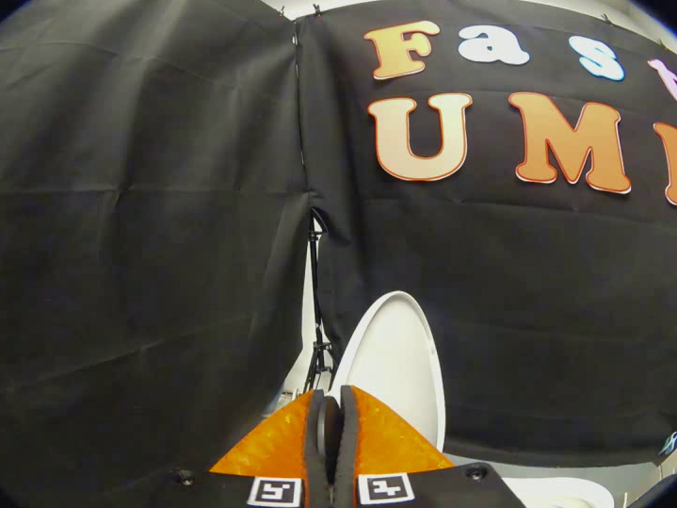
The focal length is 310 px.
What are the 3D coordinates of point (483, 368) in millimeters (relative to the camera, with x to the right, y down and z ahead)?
(520, 460, 941)

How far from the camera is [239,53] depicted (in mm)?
820

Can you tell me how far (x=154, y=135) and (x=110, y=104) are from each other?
6.23 inches

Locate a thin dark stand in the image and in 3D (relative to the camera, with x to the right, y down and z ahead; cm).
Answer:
[317, 359], at (-9.2, 54.1, 130.8)

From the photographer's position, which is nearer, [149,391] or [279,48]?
[149,391]

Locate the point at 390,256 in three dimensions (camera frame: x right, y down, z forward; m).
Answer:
(0.186, 0.011, 1.099)

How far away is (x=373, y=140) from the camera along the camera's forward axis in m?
1.07

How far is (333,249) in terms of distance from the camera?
1250mm

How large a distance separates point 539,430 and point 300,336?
3.585 feet

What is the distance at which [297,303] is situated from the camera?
3.783 ft

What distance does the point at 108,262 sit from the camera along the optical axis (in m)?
0.51

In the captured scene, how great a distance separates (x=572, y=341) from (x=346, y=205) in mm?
1001

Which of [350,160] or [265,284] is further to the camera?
[350,160]

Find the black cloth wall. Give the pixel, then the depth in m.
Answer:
(96, 248), 0.481 m

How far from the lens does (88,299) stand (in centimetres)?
45.5

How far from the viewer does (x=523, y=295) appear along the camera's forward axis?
33.43 inches

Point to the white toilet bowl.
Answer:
(568, 507)

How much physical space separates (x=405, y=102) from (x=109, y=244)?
1.04 m

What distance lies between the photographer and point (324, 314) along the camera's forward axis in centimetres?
130.2
